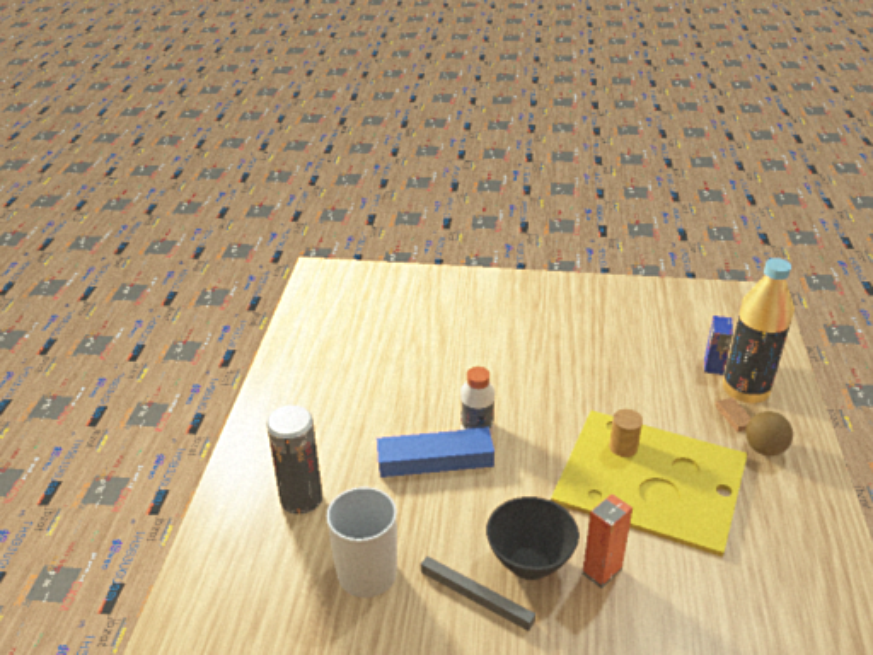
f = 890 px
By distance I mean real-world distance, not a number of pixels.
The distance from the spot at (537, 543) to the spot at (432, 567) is 0.126 m.
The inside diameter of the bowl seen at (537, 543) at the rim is 0.094 m.
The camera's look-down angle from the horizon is 37°.
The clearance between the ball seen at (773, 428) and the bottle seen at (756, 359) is 0.061 m.
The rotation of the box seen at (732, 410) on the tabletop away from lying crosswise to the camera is 72°.
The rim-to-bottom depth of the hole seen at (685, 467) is 0.006 m.
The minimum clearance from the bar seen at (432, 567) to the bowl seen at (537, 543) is 0.027 m.
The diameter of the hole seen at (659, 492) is 0.049 m.
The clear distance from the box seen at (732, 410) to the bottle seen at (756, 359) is 0.009 m.
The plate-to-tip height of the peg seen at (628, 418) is 0.049 m.
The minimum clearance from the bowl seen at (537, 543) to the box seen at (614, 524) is 0.008 m.
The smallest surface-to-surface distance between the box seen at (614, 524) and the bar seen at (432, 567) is 0.084 m.
